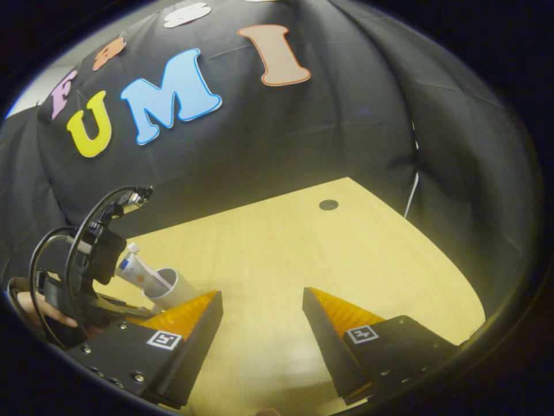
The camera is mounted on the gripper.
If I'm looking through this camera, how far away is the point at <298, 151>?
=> about 55 cm
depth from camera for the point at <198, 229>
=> about 57 cm
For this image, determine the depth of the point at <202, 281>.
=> about 35 cm
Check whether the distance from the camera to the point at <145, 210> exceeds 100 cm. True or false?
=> false
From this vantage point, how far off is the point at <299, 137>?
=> about 52 cm
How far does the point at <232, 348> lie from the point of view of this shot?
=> about 20 cm
